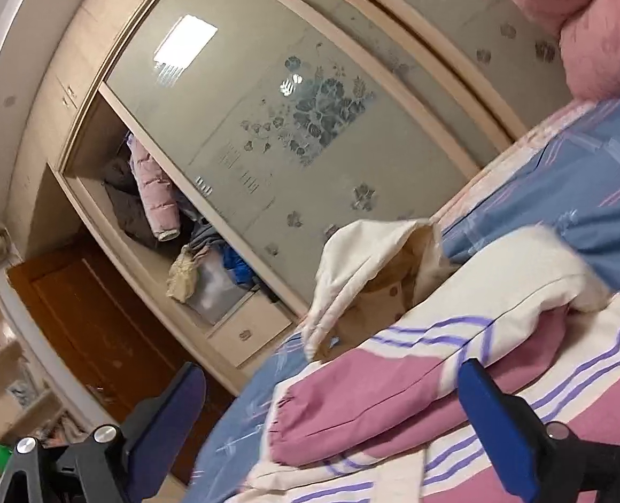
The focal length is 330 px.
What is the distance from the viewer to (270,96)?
3.425ft

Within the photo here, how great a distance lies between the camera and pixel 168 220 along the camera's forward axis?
1309 mm

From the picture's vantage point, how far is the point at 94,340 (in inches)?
71.23

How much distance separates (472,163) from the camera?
3.040ft

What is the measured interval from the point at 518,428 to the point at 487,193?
0.746m

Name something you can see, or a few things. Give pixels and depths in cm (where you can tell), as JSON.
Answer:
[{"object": "cream hood", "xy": [360, 267]}, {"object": "brown door", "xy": [87, 321], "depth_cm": 186.1}]

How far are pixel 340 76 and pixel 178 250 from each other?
3.710ft

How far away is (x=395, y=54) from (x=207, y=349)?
147.3cm

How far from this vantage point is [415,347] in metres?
0.294

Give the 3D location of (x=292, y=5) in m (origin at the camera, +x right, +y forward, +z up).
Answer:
(-0.077, 0.907, 0.857)

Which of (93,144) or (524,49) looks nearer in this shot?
(524,49)

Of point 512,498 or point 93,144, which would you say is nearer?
point 512,498

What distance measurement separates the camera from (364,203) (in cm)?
107.5

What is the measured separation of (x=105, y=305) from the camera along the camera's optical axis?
2.061 meters

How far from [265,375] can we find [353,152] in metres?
0.731

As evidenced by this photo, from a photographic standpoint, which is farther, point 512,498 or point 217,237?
point 217,237

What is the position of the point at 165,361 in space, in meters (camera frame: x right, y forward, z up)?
(-1.073, 2.156, -0.786)

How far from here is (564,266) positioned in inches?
8.07
